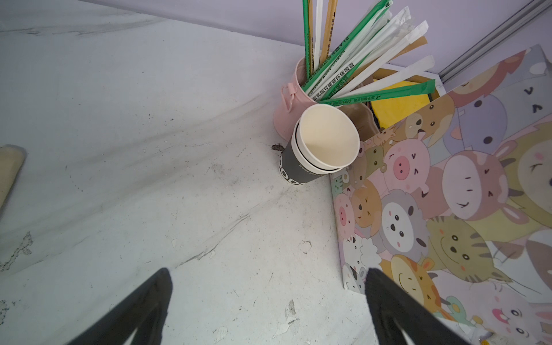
Left or right: which way must the jaws travel to line up with the pink cup near column 296, row 99?
Answer: Right
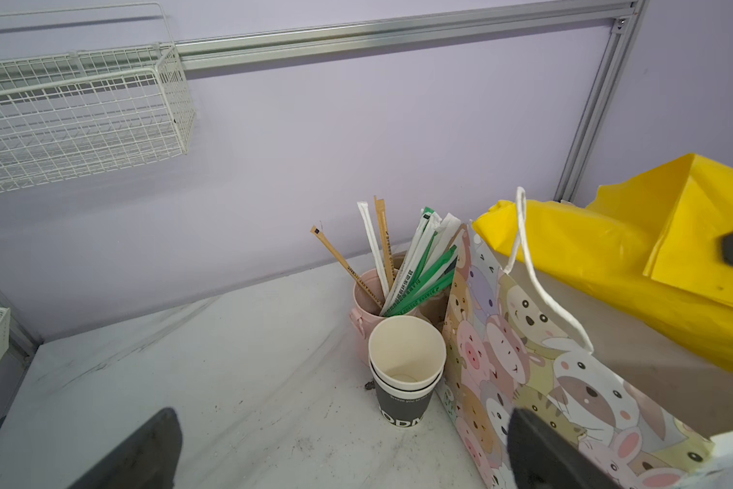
Left or right: which way must the jaws travel to line up with the cartoon-printed paper bag near column 522, row 354?
Answer: Right
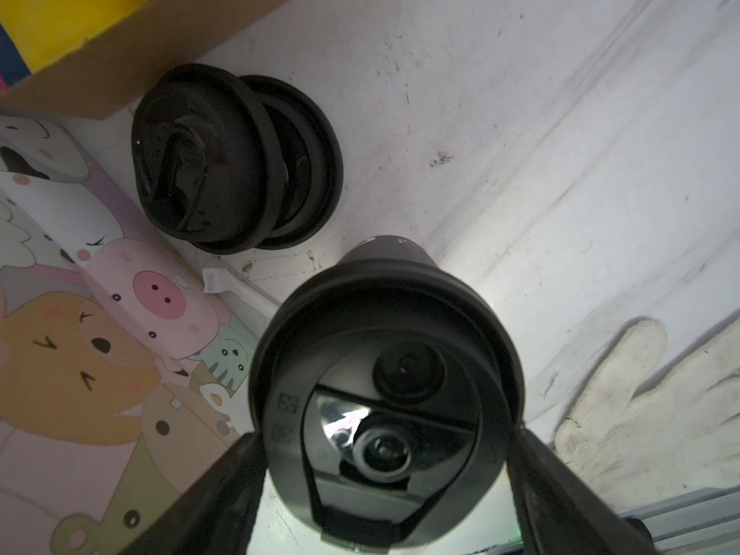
Left or right: which way must the jaws travel to line up with the white glove near column 655, row 446?
Answer: Right
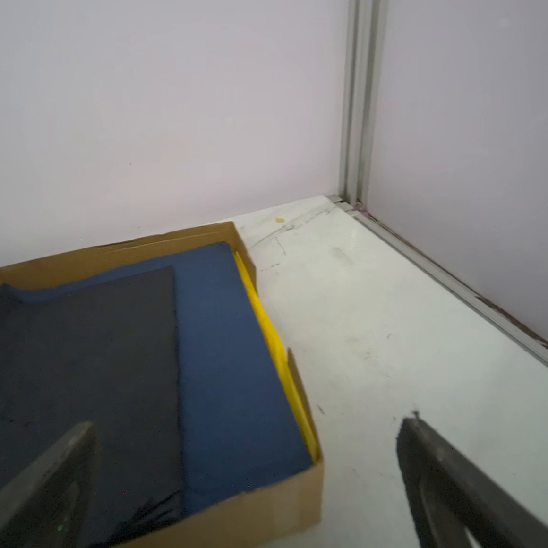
Left or right: which way must the jaws travel to line up with the yellow sheet near column 278, row 352?
Answer: Right
